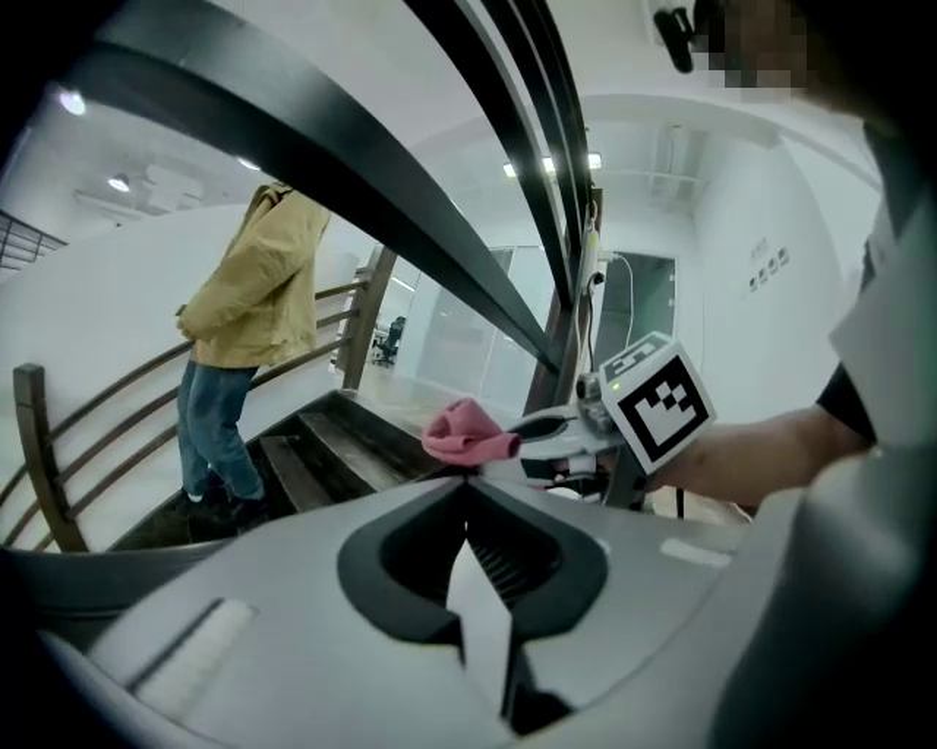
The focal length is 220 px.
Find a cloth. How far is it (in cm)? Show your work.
Pixel: (466, 429)
Endpoints: (452, 464), (491, 416)
Apparent size = sqrt((491 - 452)^2 + (464 - 416)^2) = 62 px
Physical size: about 5.4 cm
Distance from the camera = focal length * physical size / apparent size = 220 * 5.4 / 62 = 19.2 cm
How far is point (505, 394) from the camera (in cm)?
262.8
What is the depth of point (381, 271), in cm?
132.8
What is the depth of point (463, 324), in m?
3.075
